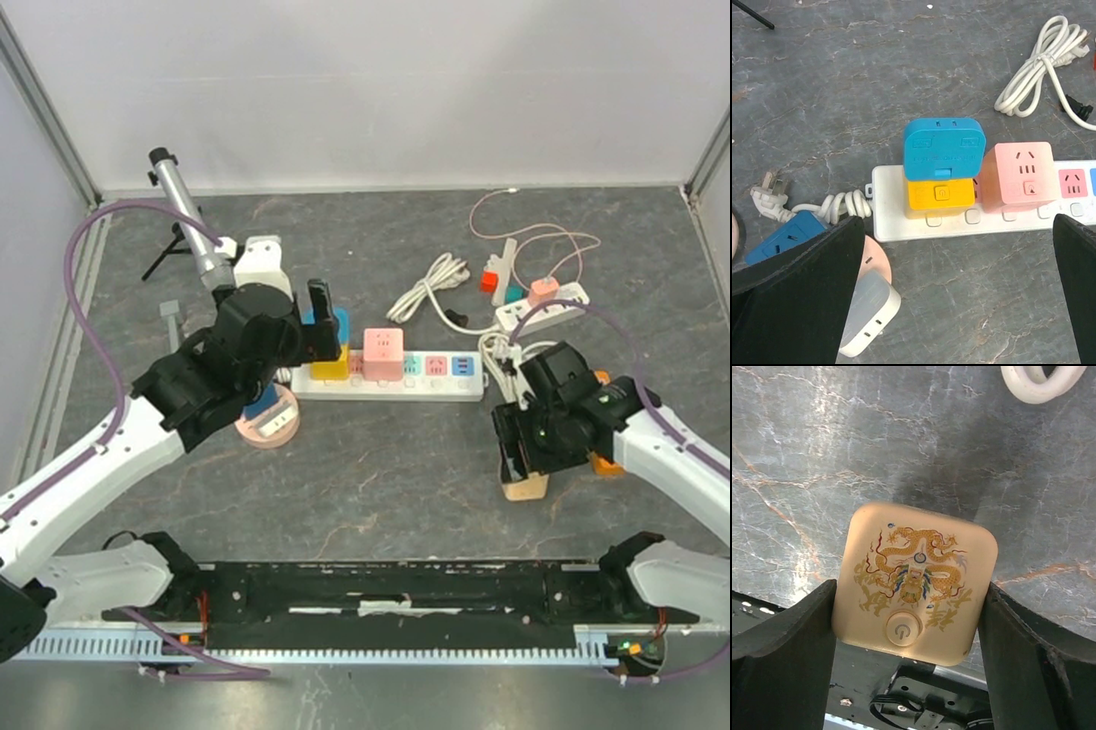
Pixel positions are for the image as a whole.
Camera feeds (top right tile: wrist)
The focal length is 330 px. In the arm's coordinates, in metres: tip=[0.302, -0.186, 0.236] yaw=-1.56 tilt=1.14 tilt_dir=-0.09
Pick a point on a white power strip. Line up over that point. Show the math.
White power strip: pixel (889, 216)
Where the gripper would land: (916, 249)
Error right in the picture ≈ -0.032 m
Error up in the picture ≈ 0.031 m
Picture right, in the arm's axes = (cos(yaw), sin(yaw)) = (cos(-1.56), sin(-1.56)) = (0.011, -1.000)
Picture up, in the arm's axes = (-sin(yaw), cos(yaw)) = (1.000, 0.011)
Move = error right × picture right + error up × picture up = -0.032 × (0.011, -1.000) + 0.031 × (1.000, 0.011) = (0.031, 0.032) m
Target = tip + move = (0.302, -0.186) + (0.031, 0.032) = (0.333, -0.154) m
Distance to move = √(0.031² + 0.032²) = 0.045 m
Lined up before the move (within 0.02 m)? 0.045 ≥ 0.02, so no
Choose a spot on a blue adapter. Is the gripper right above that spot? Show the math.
Blue adapter: pixel (943, 148)
Where the gripper would land: (916, 249)
Error right in the picture ≈ 0.008 m
Error up in the picture ≈ 0.072 m
Picture right, in the arm's axes = (cos(yaw), sin(yaw)) = (cos(-1.56), sin(-1.56)) = (0.011, -1.000)
Picture up, in the arm's axes = (-sin(yaw), cos(yaw)) = (1.000, 0.011)
Move = error right × picture right + error up × picture up = 0.008 × (0.011, -1.000) + 0.072 × (1.000, 0.011) = (0.072, -0.007) m
Target = tip + move = (0.302, -0.186) + (0.072, -0.007) = (0.374, -0.193) m
Distance to move = √(0.072² + (-0.007)²) = 0.072 m
Lined up (within 0.02 m)? 0.072 ≥ 0.02, so no
